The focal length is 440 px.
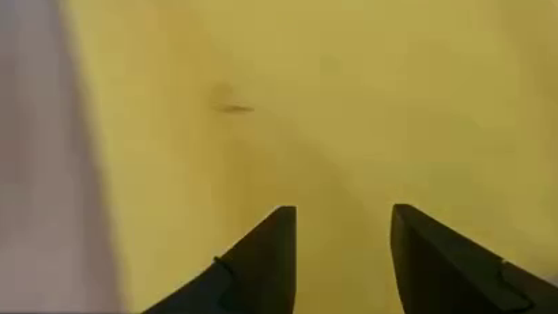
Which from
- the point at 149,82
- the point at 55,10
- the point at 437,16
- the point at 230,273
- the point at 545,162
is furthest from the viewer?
the point at 55,10

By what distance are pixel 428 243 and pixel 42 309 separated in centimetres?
15.6

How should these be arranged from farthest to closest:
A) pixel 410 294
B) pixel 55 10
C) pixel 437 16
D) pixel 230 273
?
pixel 55 10
pixel 437 16
pixel 410 294
pixel 230 273

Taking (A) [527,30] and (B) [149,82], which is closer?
(A) [527,30]

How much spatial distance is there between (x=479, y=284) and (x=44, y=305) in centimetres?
16.7

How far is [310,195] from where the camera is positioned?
0.147 m

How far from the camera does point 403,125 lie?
0.469 ft

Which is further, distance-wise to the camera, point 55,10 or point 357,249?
point 55,10

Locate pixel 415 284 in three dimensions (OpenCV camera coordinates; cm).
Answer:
(2.7, 2.5, 8.6)

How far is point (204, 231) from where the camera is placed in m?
0.158

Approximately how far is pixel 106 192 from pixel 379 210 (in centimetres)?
10.8

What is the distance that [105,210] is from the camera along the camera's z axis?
0.177m

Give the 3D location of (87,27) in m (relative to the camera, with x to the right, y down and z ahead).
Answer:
(-0.091, -0.062, 0.213)

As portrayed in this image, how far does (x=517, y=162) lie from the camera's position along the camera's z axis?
0.127 m

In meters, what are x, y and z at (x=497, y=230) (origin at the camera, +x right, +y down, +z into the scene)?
(0.062, 0.021, 0.124)

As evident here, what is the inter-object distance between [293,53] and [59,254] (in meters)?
0.121

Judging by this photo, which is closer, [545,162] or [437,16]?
[545,162]

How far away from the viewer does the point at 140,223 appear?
169 mm

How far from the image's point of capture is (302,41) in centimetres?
16.7

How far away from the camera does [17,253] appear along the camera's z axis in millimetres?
187

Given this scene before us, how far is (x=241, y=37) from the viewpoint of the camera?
0.178m

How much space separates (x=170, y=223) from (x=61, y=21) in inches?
5.04

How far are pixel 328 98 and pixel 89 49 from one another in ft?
0.399
